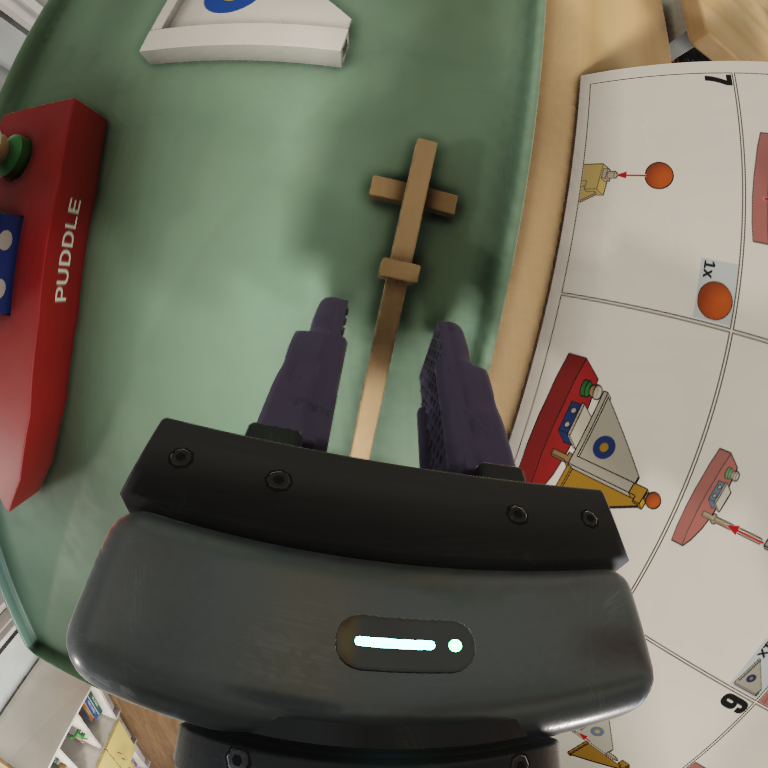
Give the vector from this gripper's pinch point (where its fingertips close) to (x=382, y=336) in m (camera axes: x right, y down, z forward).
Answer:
(-0.002, -0.002, 0.009)

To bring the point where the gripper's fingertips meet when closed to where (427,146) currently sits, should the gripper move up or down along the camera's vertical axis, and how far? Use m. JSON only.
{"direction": "up", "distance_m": 0.087}

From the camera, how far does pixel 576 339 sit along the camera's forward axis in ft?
0.546

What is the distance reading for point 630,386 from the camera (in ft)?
0.468

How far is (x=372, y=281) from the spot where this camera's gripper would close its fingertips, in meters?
0.036

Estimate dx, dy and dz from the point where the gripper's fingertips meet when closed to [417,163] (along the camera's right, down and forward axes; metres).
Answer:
(0.014, -0.078, -0.006)

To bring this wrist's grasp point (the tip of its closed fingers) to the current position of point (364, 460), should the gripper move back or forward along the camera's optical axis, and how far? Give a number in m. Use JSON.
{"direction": "back", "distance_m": 0.084}

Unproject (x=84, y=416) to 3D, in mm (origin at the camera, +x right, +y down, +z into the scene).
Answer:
(-174, 19, 174)

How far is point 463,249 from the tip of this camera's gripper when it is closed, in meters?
0.063

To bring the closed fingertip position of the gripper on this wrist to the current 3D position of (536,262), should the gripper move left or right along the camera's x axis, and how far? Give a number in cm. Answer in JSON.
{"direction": "right", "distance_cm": 7.9}

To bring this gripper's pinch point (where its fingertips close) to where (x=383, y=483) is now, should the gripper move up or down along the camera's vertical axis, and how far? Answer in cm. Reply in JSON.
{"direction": "down", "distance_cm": 3.5}

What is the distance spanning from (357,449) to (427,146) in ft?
0.459

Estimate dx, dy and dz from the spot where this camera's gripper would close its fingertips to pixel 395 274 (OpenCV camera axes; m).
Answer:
(0.004, -0.027, 0.000)

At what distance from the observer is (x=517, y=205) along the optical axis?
0.505ft

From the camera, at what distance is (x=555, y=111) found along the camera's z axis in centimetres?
16.4

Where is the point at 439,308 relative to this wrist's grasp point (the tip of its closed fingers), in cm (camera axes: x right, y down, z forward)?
(2.5, -1.8, 2.5)

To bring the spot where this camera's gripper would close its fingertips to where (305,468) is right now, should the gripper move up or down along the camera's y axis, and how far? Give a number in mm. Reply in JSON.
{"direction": "down", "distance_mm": 32}

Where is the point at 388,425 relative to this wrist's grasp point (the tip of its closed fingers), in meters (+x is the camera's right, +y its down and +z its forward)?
(0.001, 0.038, 0.035)
